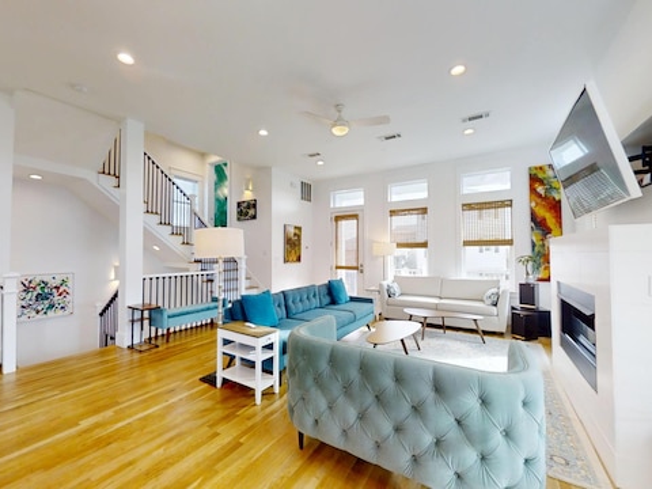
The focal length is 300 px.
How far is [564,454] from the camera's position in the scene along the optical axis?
7.06 ft

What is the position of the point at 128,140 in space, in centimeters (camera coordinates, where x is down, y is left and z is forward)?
(-145, 277, 415)

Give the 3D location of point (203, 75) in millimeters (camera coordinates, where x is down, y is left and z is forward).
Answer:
(-1772, 1300, 3149)

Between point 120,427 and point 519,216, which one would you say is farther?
point 519,216

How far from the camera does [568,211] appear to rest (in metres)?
5.31

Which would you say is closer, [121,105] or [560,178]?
[560,178]

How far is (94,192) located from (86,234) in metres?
1.15

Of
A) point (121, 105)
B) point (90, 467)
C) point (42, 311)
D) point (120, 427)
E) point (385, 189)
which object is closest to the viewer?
point (90, 467)

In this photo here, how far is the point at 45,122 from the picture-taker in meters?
3.79

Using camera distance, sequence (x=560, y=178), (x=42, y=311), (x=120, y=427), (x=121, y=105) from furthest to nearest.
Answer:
(x=42, y=311)
(x=121, y=105)
(x=560, y=178)
(x=120, y=427)

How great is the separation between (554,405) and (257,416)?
8.73 ft

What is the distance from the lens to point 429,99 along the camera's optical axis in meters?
3.78

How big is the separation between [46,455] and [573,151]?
435 centimetres

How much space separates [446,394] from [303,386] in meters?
0.89

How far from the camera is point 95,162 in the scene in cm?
457

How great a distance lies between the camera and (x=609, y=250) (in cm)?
187

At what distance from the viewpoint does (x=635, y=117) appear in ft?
8.28

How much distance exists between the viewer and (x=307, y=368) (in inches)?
75.9

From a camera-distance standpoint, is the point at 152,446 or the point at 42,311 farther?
the point at 42,311

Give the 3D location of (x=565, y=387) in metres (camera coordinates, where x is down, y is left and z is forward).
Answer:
(1.39, -2.31, 3.05)

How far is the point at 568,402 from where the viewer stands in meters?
2.89

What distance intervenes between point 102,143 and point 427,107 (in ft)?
15.1

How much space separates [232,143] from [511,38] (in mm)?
4005
